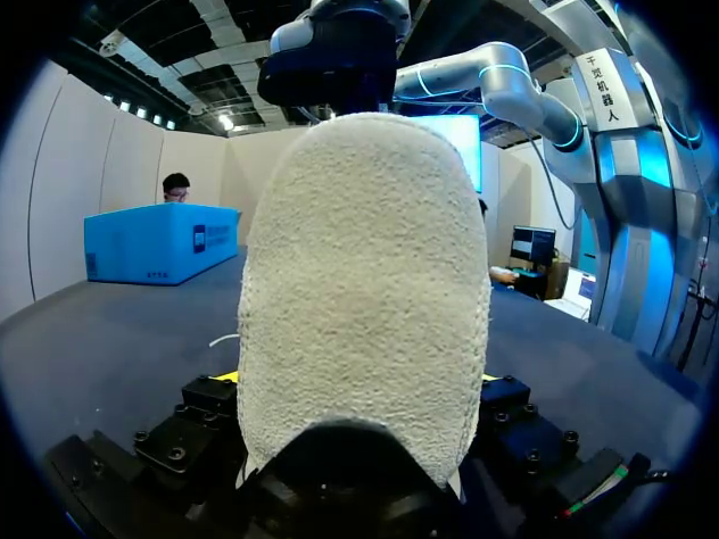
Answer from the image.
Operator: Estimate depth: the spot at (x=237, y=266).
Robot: 50.4 centimeters
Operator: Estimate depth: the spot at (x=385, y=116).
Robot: 6.1 centimeters
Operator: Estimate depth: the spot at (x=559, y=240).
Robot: 222.9 centimeters
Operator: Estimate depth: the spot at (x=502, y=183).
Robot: 221.5 centimeters
